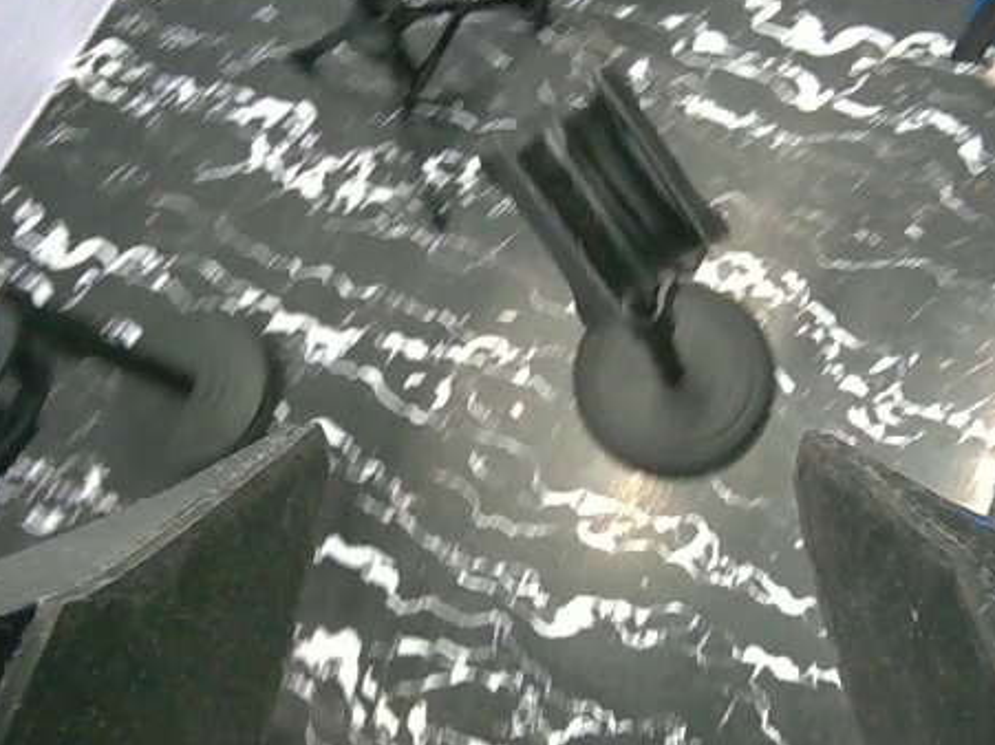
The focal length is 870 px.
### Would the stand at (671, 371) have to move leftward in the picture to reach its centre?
Yes.

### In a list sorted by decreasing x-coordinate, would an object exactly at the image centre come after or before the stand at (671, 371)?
After.

